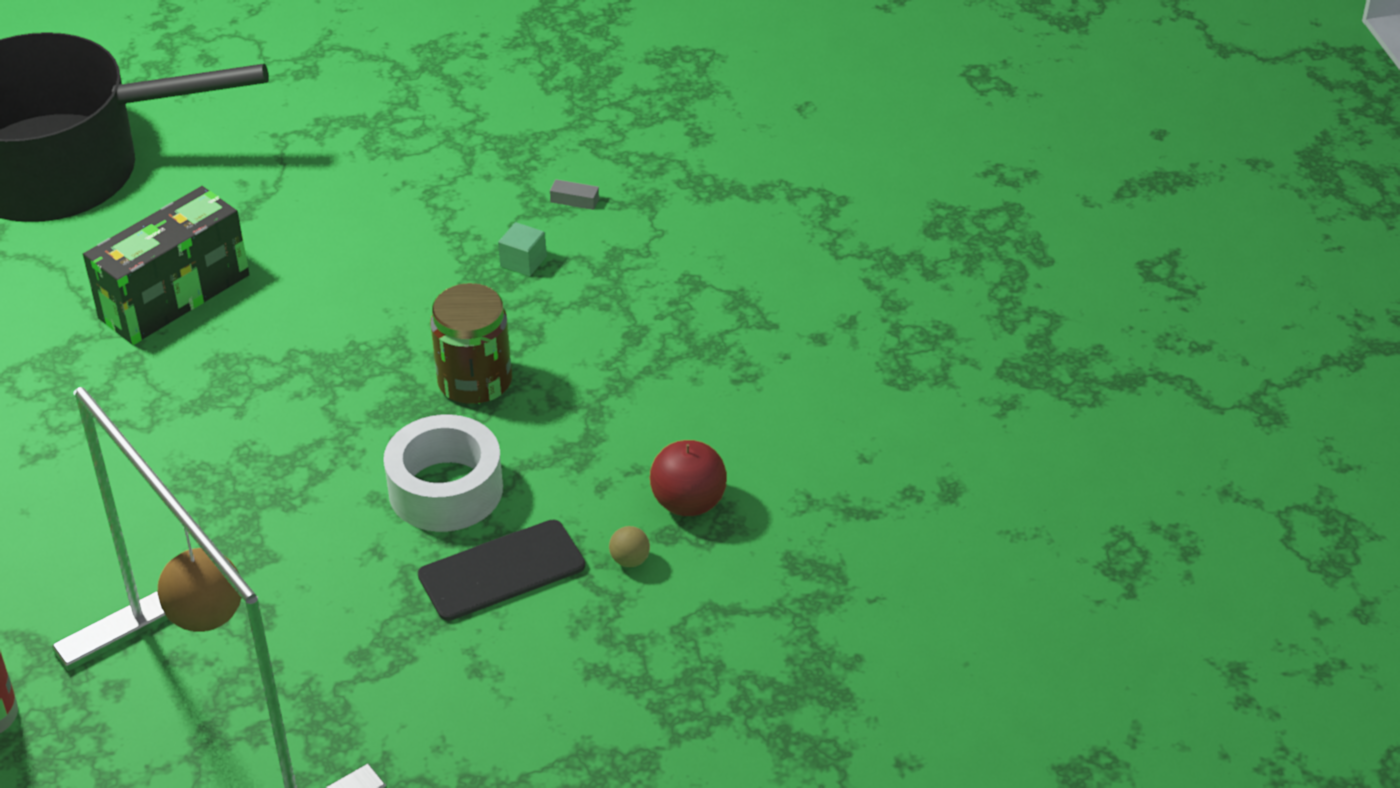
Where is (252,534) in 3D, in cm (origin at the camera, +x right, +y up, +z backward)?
(-42.9, -13.5, -231.3)

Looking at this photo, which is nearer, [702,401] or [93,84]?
[702,401]

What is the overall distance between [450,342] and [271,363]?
0.733 feet

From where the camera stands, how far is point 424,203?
267.3cm

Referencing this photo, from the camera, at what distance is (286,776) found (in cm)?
200.8

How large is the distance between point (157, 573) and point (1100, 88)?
1234mm

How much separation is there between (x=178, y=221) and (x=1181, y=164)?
1105 mm

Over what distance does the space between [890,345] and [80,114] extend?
99.6cm

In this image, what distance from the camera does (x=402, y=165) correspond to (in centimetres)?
272.2

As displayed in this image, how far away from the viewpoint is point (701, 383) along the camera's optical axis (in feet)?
8.068

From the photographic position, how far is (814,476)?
2.362 m

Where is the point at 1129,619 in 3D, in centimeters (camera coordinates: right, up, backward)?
(39.6, -20.8, -222.6)

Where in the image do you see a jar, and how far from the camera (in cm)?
[471,343], 237.8 cm

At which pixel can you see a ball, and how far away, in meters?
(629, 546), 2.251 meters

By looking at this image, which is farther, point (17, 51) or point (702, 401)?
point (17, 51)

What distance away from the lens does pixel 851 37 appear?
9.488 ft

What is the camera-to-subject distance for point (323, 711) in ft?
7.074

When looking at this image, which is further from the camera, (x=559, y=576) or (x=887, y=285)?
(x=887, y=285)

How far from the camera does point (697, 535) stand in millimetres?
2307
